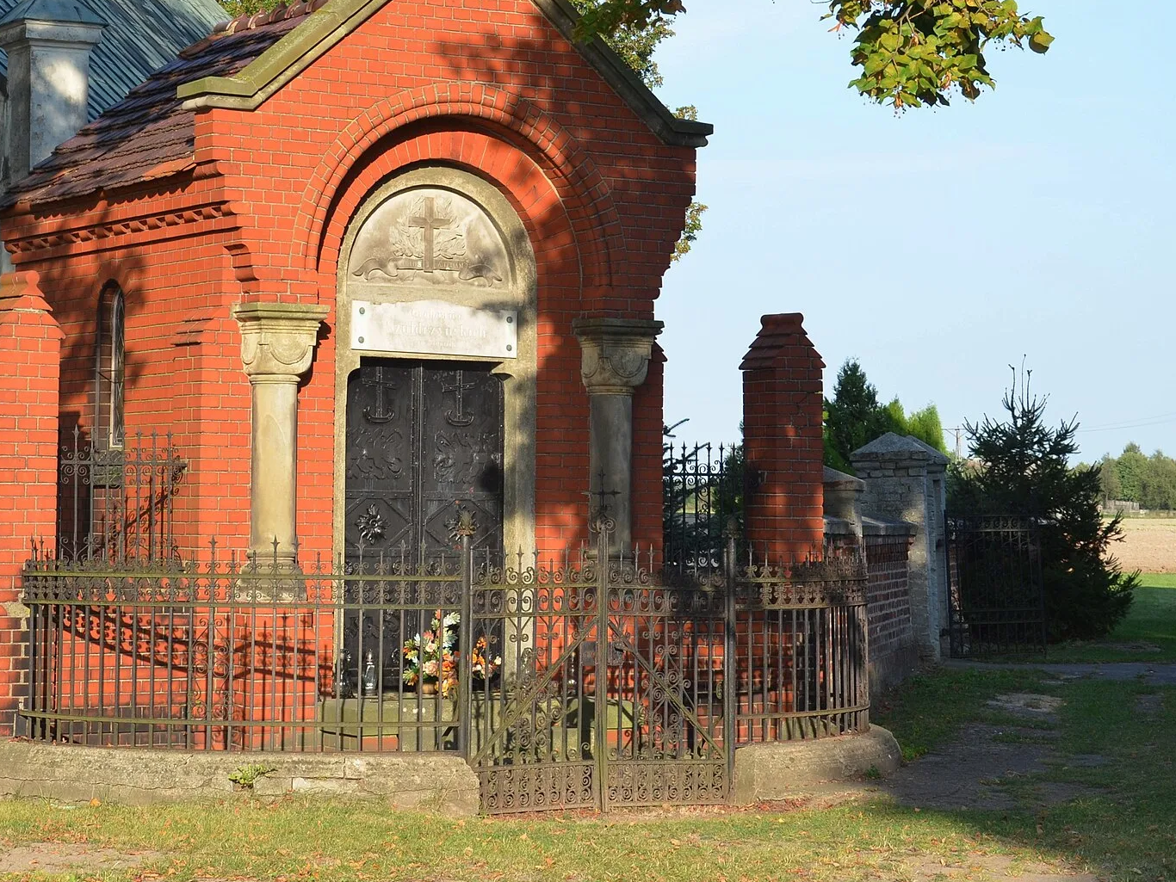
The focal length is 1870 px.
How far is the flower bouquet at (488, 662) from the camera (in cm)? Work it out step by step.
Endpoints: (488, 635), (484, 688)
Actual size ~ 37.6 cm
Size in the image = sqrt((488 - 484)**2 + (688 - 635)**2) = 53 px
Distance from the camera = focal length * actual size / size in the image = 1870 * 37.6 / 53 = 1326.6 cm
